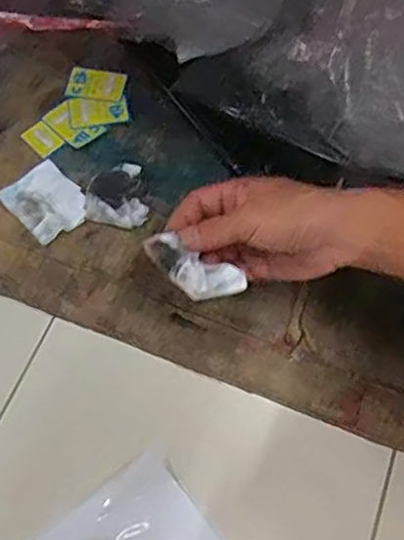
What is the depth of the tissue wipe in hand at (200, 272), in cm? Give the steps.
Opposite edges: (144, 241), (240, 293)
Physical span ~ 8.0 cm
Apparent span = sqrt((240 - 144)**2 + (293 - 241)**2) = 109 px
Focal length ~ 640 px
Distance from the camera = focal length * physical span / apparent span = 640 * 8.0 / 109 = 47.0 cm
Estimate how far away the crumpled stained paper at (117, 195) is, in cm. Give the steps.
Opposite edges: (124, 162), (124, 229)
Physical span ~ 6.0 cm
Apparent span = 229 - 162 = 67 px
Distance from the camera = focal length * physical span / apparent span = 640 * 6.0 / 67 = 57.3 cm
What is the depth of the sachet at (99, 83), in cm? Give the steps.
Opposite edges: (68, 80), (124, 89)
Physical span ~ 5.8 cm
Apparent span = sqrt((124 - 68)**2 + (89 - 80)**2) = 57 px
Distance from the camera = focal length * physical span / apparent span = 640 * 5.8 / 57 = 65.1 cm
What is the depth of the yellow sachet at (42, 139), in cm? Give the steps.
Opposite edges: (30, 127), (55, 151)
Physical span ~ 3.4 cm
Apparent span = sqrt((55 - 30)**2 + (151 - 127)**2) = 35 px
Distance from the camera = focal length * physical span / apparent span = 640 * 3.4 / 35 = 62.2 cm
